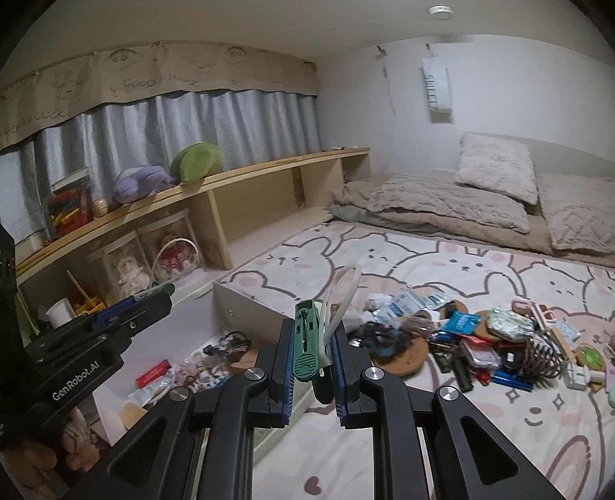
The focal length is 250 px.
I'd like the distance from the camera to the spot at pixel [448, 260]. (Unit: cm)
Answer:
Close to 66.8 centimeters.
So how far away from us is the rabbit-print rug at [449, 269] in this picture? (Unit: cm)
Answer:
The rabbit-print rug at [449, 269] sits about 62.5 centimeters away.
How distant is the rabbit-print rug at [449, 269] from the spot at pixel [448, 260]? (Unit: cm)
Answer:
Around 5.2 centimeters.
Check whether the distance from the camera to the spot at pixel [241, 320] is below 20 centimeters. True or false?
Answer:
False.
Given the spot at pixel [507, 296] and the spot at pixel [145, 162], return the one closer to the camera.
Answer:
The spot at pixel [507, 296] is closer.
What is the distance between the camera and the spot at pixel [252, 170]? (Unit: cm)
Answer:
Roughly 72.8 centimeters.
Say how far the spot at pixel [241, 320] is from the spot at pixel [252, 170]. (Unit: cm)
Answer:
About 47.9 centimeters apart.
